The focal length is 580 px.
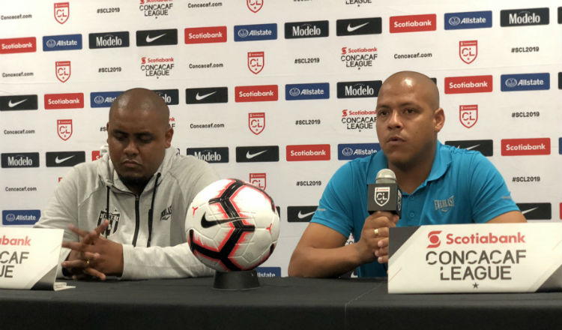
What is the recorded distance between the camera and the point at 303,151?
3330 mm

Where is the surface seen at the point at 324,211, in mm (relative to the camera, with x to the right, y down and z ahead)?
(148, 158, 1963)

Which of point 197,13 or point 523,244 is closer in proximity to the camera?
point 523,244

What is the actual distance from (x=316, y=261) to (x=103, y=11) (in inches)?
99.0

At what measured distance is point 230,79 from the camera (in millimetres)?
3408

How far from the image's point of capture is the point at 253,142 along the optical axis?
11.1 feet

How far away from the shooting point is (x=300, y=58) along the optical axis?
3.34 m

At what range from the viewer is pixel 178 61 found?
3.48 metres

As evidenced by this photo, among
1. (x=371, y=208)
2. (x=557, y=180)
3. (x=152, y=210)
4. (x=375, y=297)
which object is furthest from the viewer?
(x=557, y=180)

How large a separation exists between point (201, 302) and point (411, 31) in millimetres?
2440

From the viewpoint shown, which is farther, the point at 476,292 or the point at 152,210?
the point at 152,210

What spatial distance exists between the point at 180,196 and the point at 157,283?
61cm

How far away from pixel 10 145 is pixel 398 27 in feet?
8.06

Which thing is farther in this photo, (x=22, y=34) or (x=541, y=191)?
(x=22, y=34)

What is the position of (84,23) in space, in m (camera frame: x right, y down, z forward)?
(-1.21, -0.87, 3.59)

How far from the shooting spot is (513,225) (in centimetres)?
126

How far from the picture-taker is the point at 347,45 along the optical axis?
330 centimetres

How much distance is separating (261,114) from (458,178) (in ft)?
5.40

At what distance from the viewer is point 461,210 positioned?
1.90m

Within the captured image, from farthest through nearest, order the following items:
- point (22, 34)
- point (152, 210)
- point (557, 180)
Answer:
1. point (22, 34)
2. point (557, 180)
3. point (152, 210)

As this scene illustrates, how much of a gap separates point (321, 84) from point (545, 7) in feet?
4.13

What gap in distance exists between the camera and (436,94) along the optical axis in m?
2.02

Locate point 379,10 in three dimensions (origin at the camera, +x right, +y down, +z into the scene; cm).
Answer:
(55, -87, 327)
